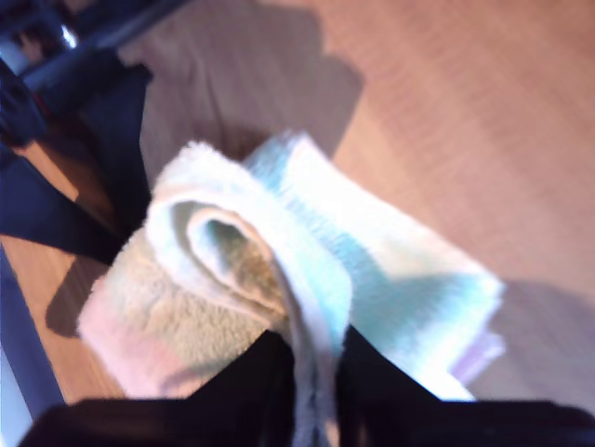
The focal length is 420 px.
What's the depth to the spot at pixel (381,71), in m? 0.190 m.
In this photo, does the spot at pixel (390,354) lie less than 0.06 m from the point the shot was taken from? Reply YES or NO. NO.
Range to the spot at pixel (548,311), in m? 0.170 m.
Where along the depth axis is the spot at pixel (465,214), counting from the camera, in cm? 17.8 cm.
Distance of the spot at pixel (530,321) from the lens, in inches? 6.7 in.
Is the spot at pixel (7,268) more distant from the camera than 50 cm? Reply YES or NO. NO.
